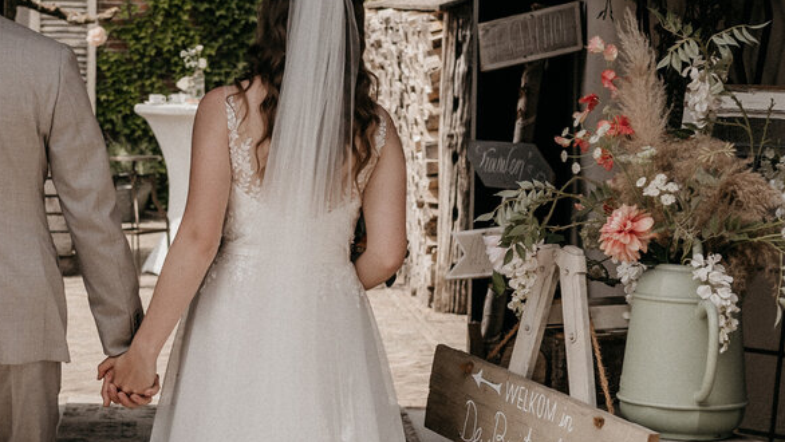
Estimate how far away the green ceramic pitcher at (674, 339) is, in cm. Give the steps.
Edge pixels: (683, 265), (683, 437)
Real size ~ 38.5 cm
Size in pixels = 437 - 265 = 172 px
Focal length ~ 1870 px
Distance = focal length * real size / size in pixels = 1870 * 38.5 / 172 = 418.6 cm
